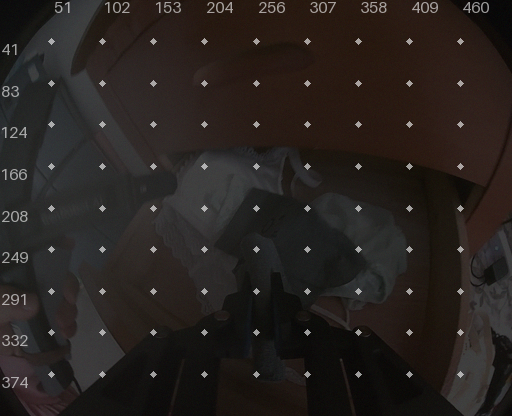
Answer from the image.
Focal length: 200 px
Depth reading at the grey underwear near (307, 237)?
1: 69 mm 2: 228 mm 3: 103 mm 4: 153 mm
4
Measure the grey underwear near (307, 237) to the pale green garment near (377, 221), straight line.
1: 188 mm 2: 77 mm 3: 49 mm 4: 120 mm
2
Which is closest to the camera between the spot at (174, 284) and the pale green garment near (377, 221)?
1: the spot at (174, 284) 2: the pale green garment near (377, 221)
2
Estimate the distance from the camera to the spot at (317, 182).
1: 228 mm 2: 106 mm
1
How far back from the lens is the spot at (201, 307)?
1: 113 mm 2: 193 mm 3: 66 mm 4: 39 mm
2
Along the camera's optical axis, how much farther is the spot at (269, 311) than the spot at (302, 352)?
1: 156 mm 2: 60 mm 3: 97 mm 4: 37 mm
4
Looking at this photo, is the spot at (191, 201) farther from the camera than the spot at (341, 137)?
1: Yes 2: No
1
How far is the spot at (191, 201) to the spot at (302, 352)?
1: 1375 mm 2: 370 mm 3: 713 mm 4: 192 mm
4
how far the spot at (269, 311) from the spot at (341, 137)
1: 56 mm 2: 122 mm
2
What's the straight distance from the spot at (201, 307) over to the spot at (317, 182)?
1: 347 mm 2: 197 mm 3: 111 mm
2
